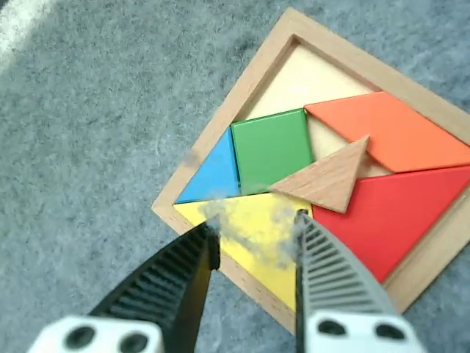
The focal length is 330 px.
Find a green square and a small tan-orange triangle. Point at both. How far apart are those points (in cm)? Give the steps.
Green square: pixel (273, 150), depth ≈ 15.3 cm
Small tan-orange triangle: pixel (325, 183), depth ≈ 14.5 cm
Offset in the image plane ≈ 2.7 cm
Depth offset = 15.3 - 14.5 = 0.8 cm
Total distance = sqrt(offset in the image plane^2 + depth offset^2) = sqrt(2.7^2 + 0.8^2) = 2.8 cm
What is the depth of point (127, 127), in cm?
18.6
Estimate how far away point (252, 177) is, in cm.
15.5
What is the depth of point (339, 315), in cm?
7.6
